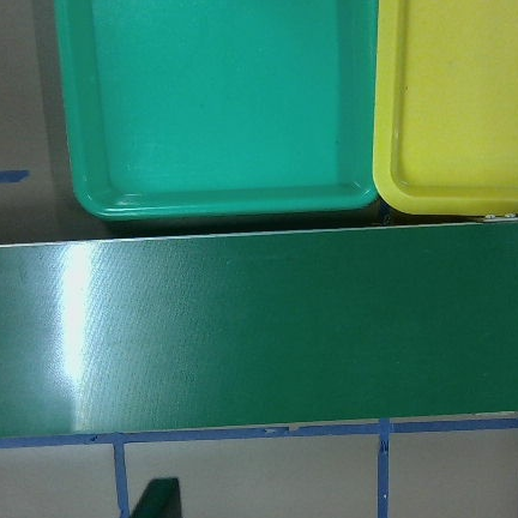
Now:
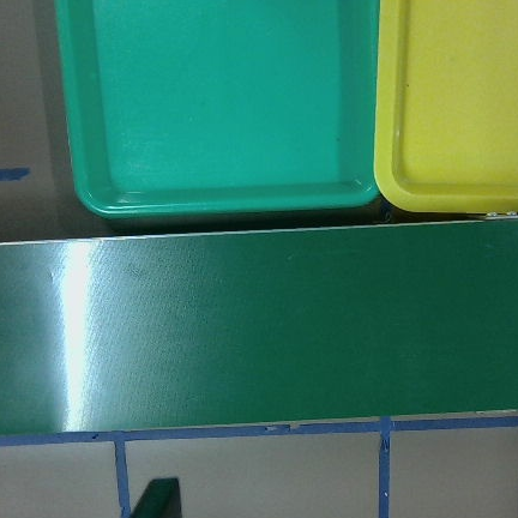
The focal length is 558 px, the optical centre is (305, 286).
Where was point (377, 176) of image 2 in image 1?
[376, 179]
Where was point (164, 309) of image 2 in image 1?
[164, 312]
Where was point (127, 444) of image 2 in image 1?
[126, 446]
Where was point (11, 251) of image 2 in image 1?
[10, 253]
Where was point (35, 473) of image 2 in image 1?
[35, 474]
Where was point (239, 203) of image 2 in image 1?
[238, 205]
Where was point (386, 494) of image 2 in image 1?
[385, 496]
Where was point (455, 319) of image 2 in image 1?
[453, 321]
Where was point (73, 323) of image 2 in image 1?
[73, 325]
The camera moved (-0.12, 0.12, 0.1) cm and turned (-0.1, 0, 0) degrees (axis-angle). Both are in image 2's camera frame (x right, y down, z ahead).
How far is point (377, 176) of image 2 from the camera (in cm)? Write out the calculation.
Match in image 1: (376, 179)
Lens distortion: small
Without the rotation = (376, 179) rotated by (0.1, 0, 0) degrees = (376, 178)
Parallax in y = 178 - 176 = 2 px, too small to triangulate
Depth ≈ 44.8 cm
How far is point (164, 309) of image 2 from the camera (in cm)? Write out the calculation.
Match in image 1: (164, 312)
Lens distortion: small
Without the rotation = (164, 312) rotated by (0.1, 0, 0) degrees = (164, 311)
Parallax in y = 311 - 309 = 2 px, too small to triangulate
Depth ≈ 41.9 cm
